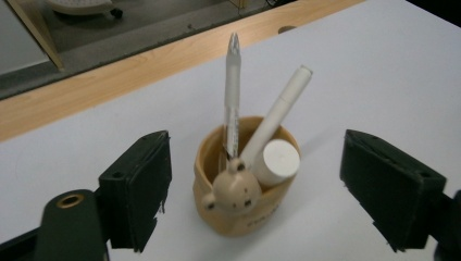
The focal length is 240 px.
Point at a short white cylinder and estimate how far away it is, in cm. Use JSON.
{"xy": [277, 161], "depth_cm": 14.7}
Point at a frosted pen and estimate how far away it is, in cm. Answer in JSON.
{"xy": [300, 78], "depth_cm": 16.6}
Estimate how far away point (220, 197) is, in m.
0.134
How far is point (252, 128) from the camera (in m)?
0.196
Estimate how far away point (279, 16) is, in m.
0.464
